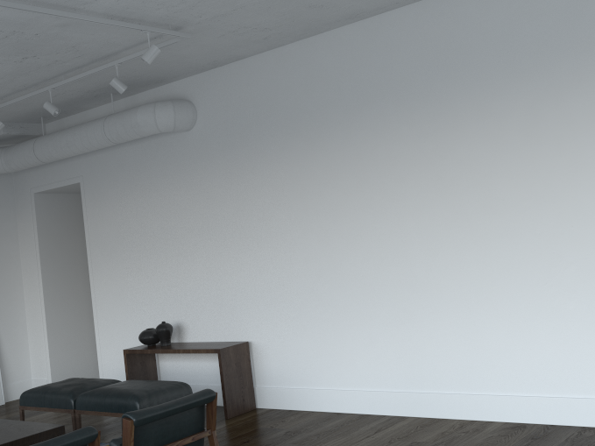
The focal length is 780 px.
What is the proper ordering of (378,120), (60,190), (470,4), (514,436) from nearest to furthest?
(514,436)
(470,4)
(378,120)
(60,190)

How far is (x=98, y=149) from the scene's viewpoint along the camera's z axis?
857cm

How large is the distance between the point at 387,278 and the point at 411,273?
0.74ft

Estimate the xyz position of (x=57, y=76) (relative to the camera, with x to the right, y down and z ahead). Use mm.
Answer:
(-2180, -1327, 6957)

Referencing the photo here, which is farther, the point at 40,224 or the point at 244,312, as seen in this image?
the point at 40,224

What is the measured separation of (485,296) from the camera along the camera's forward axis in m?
5.81

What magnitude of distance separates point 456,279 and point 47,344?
551cm

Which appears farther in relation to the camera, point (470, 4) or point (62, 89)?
point (62, 89)

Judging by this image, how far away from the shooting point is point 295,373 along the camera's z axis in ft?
22.9

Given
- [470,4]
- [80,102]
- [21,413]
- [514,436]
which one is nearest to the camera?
[514,436]

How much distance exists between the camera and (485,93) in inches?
225

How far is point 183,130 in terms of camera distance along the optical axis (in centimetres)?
759

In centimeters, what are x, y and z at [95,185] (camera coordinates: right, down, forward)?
(-225, -42, 863)

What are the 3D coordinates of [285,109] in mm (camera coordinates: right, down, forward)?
(-110, -1016, 6886)

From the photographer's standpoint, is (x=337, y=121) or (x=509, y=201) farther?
(x=337, y=121)

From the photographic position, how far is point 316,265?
6.77 metres

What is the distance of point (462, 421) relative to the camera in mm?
5925

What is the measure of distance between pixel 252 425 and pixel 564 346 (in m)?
2.64

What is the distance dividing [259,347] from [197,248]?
1183 mm

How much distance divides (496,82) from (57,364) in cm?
639

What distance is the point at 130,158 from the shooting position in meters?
8.24

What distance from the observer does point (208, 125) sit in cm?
749

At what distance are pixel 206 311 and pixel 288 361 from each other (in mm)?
1086
